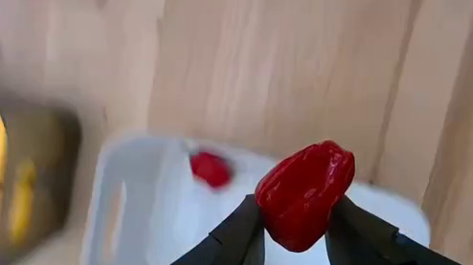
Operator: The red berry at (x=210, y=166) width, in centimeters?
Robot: I'd put it at 2.2 centimeters.
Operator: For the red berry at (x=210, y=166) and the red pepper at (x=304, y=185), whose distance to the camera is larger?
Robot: Probably the red berry.
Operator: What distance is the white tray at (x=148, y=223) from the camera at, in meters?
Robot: I'd estimate 0.264 meters.
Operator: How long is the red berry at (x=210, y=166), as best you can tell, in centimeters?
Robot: Somewhere around 3.5 centimeters.
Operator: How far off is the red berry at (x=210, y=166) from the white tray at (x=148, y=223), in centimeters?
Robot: Around 8.0 centimeters.
